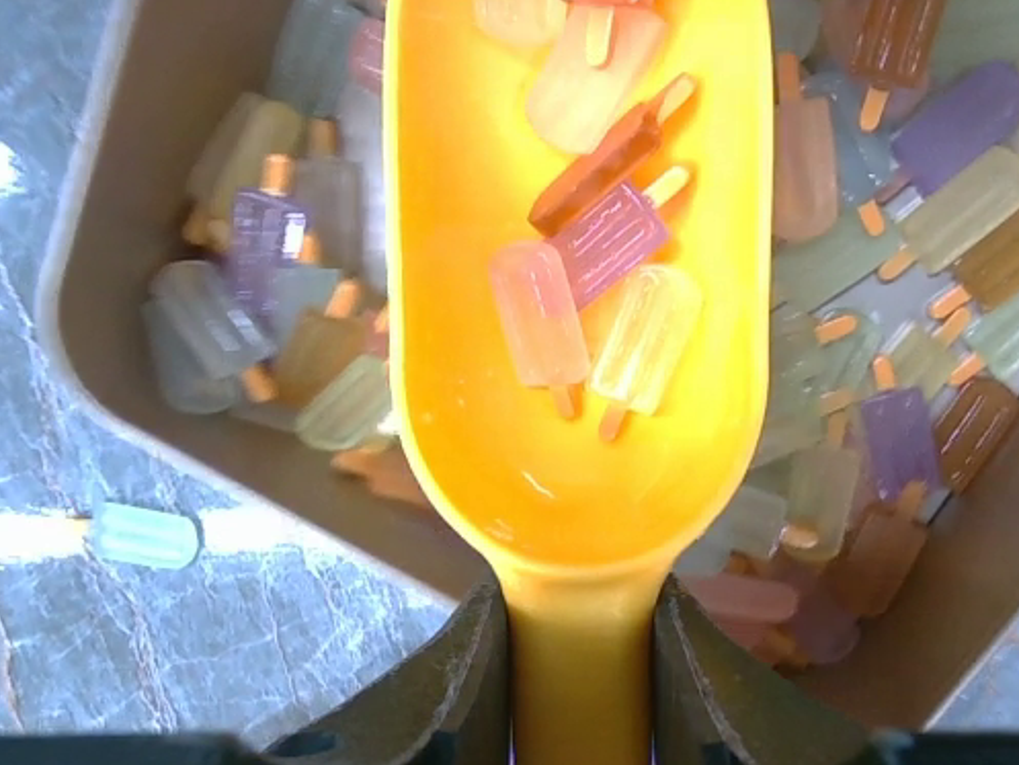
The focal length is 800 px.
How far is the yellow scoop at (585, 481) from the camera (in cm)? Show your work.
Real span: about 4.8 cm
Endpoints: (421, 481), (739, 481)
Span in pixels = 739 - 421 = 318 px
Distance from the camera = focal length * real span / span in pixels = 800 * 4.8 / 318 = 12.1 cm
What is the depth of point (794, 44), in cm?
17.0
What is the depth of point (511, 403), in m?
0.141
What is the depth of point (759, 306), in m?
0.120
